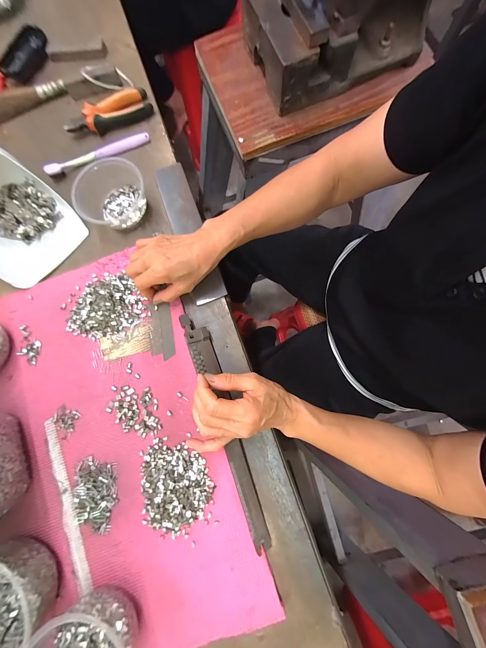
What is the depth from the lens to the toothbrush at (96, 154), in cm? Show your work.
Edges: (45, 172), (149, 137)
Actual size across the view ≈ 18.9 cm
Size in the image = √((149 - 45)² + (172 - 137)²) = 110 px
Focal length ≈ 240 px
Depth = focal length · actual size / size in the image = 240 · 18.9 / 110 = 41.2 cm
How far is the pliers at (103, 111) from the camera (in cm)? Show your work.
Edges: (65, 130), (147, 99)
Actual size across the view ≈ 15.6 cm
Size in the image = √((147 - 65)² + (130 - 99)²) = 88 px
Depth = focal length · actual size / size in the image = 240 · 15.6 / 88 = 42.5 cm
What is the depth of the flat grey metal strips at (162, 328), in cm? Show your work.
Edges: (160, 303), (164, 360)
Actual size across the view ≈ 8.4 cm
Size in the image = √((164 - 160)² + (360 - 303)²) = 57 px
Depth = focal length · actual size / size in the image = 240 · 8.4 / 57 = 35.4 cm
